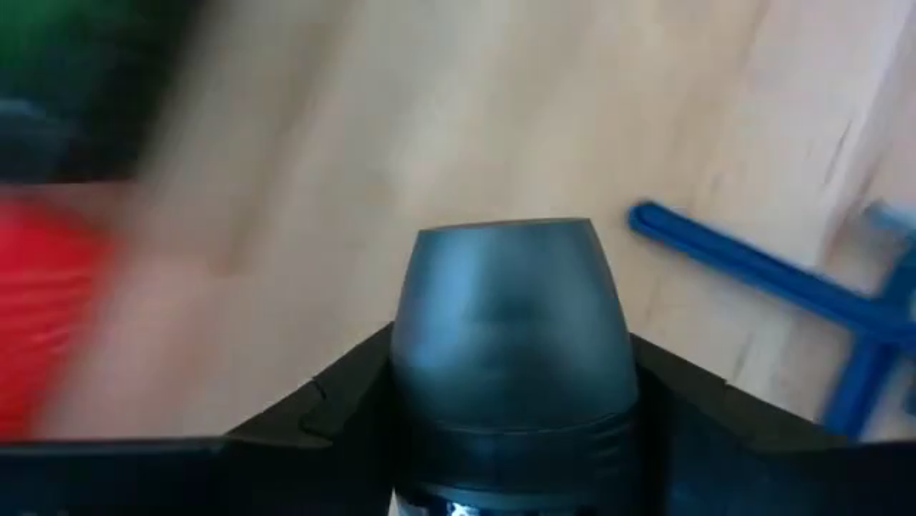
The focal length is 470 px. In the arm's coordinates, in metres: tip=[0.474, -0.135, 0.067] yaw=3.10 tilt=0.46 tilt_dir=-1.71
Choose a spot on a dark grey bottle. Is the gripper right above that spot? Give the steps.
Dark grey bottle: pixel (511, 323)
Where the gripper would land: (504, 343)
Offset right in the image ≈ -0.004 m
Offset up in the image ≈ 0.005 m
Image right, in the arm's axes = (cos(yaw), sin(yaw)) = (cos(3.10), sin(3.10)) = (-0.999, 0.042)
Image up, in the arm's axes = (-sin(yaw), cos(yaw)) = (-0.042, -0.999)
Move = offset right × image right + offset up × image up = -0.004 × (-0.999, 0.042) + 0.005 × (-0.042, -0.999) = (0.004, -0.005) m
New position = tip + move = (0.474, -0.135) + (0.004, -0.005) = (0.478, -0.140) m
Length of the move = √(0.004² + (-0.005)²) = 0.006 m
Lined up (within 0.02 m)? 0.006 < 0.02, so yes
